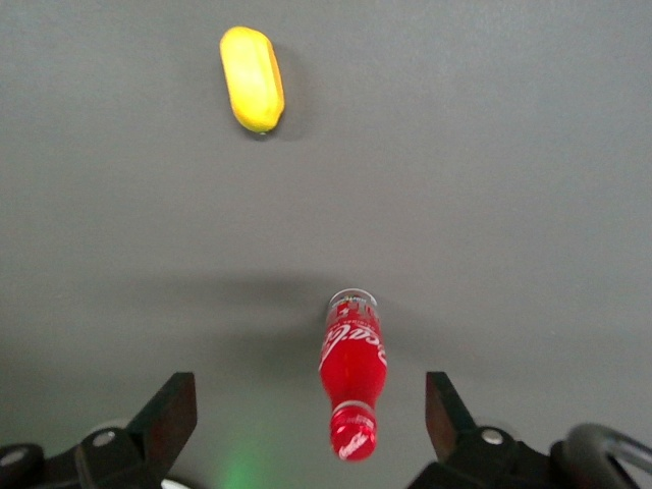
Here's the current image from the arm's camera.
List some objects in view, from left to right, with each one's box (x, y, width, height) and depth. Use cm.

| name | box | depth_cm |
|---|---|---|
| yellow plastic object | [220, 26, 64, 107] | 30.4 |
| red coca-cola bottle | [319, 289, 68, 172] | 25.1 |

